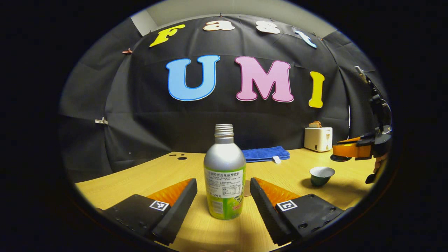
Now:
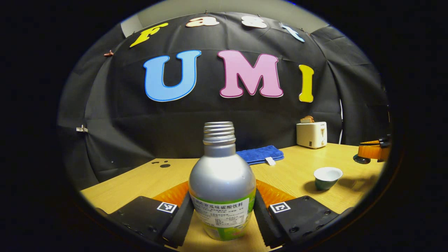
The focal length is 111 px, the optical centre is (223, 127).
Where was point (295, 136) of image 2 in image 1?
[303, 139]
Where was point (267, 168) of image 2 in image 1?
[273, 165]
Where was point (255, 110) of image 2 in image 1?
[267, 112]
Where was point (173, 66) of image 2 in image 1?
[194, 69]
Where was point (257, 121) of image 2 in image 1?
[268, 123]
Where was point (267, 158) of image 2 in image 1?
[274, 157]
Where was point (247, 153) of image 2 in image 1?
[257, 151]
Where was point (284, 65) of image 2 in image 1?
[295, 71]
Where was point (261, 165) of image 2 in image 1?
[268, 162]
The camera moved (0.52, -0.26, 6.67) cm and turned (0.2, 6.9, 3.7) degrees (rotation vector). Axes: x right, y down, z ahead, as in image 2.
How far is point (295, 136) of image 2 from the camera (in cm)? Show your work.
Same point in image 1: (303, 139)
Lens distortion: too large to triangulate
Depth ≈ 63.1 cm
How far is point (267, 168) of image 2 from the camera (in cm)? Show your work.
Same point in image 1: (273, 165)
Lens distortion: too large to triangulate
Depth ≈ 38.3 cm
